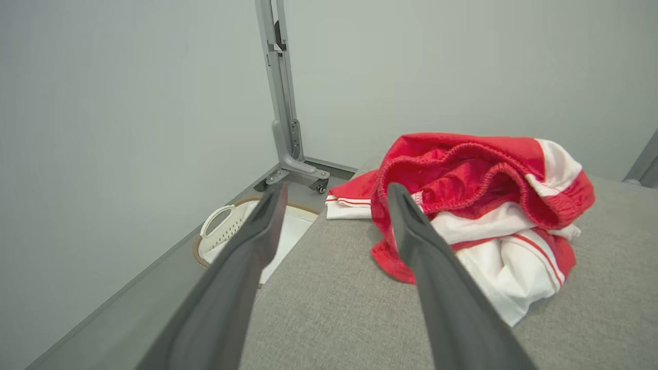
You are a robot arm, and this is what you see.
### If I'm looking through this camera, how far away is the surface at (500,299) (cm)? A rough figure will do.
About 19 cm.

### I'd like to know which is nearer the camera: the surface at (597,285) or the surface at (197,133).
The surface at (597,285).

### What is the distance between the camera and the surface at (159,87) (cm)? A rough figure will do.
About 53 cm.

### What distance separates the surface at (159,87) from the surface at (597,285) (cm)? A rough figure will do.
About 75 cm.

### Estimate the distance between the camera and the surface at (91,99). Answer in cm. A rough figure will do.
About 43 cm.

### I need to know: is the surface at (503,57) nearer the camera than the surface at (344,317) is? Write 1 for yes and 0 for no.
0

